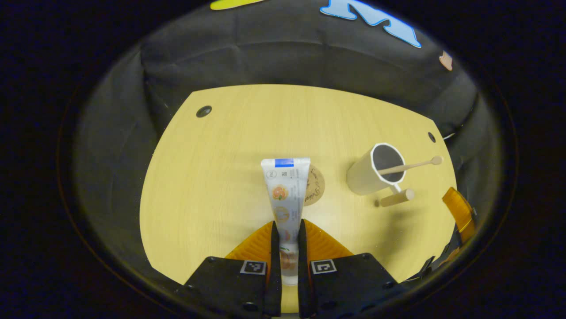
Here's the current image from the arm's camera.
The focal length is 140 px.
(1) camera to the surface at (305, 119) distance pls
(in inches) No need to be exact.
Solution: 14 in
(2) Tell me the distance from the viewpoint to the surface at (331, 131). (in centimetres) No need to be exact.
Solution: 35 cm
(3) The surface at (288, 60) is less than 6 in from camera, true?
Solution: no
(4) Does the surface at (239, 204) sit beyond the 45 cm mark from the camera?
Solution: no
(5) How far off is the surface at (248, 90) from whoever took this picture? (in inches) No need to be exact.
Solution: 17 in
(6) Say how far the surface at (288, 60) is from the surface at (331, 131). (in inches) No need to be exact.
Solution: 12 in
